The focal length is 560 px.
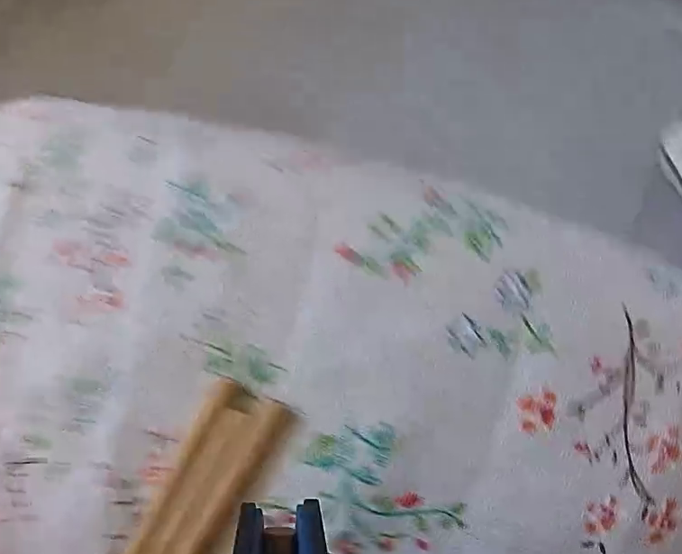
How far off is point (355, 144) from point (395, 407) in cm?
40.4

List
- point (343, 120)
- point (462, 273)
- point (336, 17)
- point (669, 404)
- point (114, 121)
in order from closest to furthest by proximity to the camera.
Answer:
point (669, 404) → point (462, 273) → point (114, 121) → point (343, 120) → point (336, 17)

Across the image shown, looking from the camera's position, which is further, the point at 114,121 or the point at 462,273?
the point at 114,121

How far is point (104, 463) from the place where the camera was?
0.181 m

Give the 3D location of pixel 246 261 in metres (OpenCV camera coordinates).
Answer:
(-0.032, -0.005, 0.186)

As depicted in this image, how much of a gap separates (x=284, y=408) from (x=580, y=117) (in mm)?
412

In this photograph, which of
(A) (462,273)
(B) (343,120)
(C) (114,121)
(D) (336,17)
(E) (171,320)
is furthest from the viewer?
(D) (336,17)

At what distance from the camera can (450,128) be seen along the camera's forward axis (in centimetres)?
49.1

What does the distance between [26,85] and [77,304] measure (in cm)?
85.9

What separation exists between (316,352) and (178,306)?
5.7cm

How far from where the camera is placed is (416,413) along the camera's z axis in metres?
0.148

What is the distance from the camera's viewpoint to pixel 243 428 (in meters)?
0.163

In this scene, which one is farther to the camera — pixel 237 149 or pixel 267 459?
pixel 237 149

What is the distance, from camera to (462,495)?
13.5 cm

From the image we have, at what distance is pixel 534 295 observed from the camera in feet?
0.485

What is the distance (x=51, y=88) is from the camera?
79.9 cm

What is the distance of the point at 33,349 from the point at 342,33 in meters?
0.496

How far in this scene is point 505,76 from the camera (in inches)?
19.29

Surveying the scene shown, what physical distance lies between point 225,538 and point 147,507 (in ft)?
0.112

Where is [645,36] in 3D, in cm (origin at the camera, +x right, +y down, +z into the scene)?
(30.0, -25.0, 45.3)

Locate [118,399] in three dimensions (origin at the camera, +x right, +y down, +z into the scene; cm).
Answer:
(-8.1, 4.3, 18.8)

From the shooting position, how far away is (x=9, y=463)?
20.0cm

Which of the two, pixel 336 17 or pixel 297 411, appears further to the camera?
pixel 336 17
